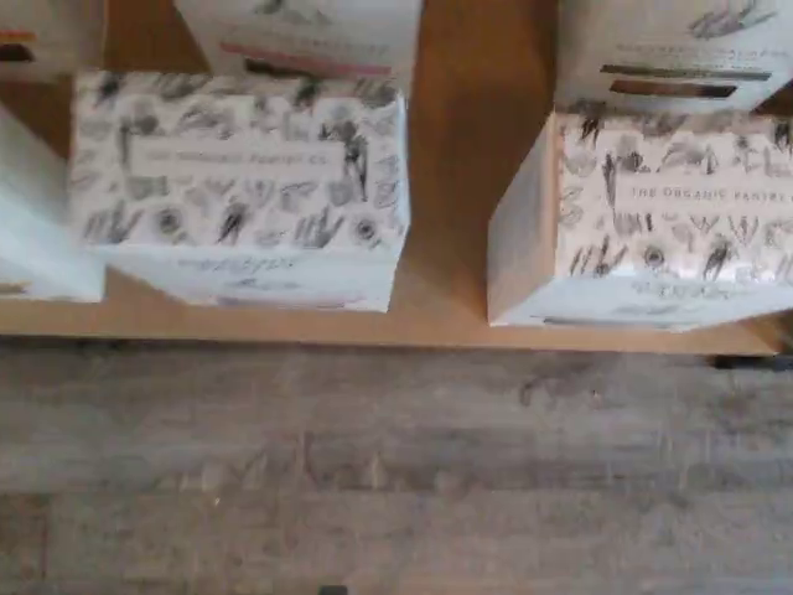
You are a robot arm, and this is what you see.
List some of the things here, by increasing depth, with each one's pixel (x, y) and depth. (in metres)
1. white patterned box: [203, 190], 0.270 m
2. white patterned box: [664, 222], 0.272 m
3. white patterned box: [40, 259], 0.358 m
4. white patterned box: [332, 39], 0.377 m
5. white patterned box: [680, 56], 0.395 m

